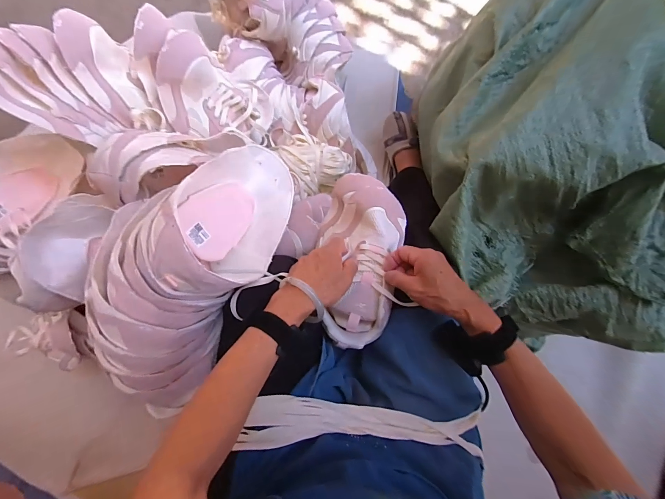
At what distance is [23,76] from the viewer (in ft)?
1.316

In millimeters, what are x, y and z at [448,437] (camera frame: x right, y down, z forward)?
(152, 245, 415)

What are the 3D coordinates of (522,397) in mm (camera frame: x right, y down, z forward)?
(209, 164, 351)

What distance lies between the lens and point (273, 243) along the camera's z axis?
1.456 feet

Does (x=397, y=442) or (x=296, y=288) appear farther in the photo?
(x=397, y=442)

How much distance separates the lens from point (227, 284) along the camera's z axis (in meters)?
0.363

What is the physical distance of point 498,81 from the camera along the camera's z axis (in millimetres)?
524

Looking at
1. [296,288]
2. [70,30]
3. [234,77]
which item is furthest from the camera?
[234,77]

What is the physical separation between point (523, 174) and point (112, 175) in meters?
0.582

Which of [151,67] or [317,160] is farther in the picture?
[317,160]

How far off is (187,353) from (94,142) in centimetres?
32.6

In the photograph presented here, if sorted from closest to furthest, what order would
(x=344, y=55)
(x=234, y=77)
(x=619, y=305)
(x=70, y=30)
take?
(x=70, y=30) → (x=619, y=305) → (x=234, y=77) → (x=344, y=55)

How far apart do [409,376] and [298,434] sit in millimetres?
166

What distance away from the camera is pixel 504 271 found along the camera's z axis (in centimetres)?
56.4

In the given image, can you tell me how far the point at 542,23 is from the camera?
505 mm

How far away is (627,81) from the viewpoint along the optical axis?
0.418m

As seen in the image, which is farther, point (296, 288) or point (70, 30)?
point (70, 30)

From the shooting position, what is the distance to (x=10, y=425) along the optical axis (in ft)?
2.281

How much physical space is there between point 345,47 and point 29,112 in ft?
2.031

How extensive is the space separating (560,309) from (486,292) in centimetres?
13.4

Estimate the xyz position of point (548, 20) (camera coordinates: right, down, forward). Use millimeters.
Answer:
(340, -361, 501)

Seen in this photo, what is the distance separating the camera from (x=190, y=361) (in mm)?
413

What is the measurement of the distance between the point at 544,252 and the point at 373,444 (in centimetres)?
46.6
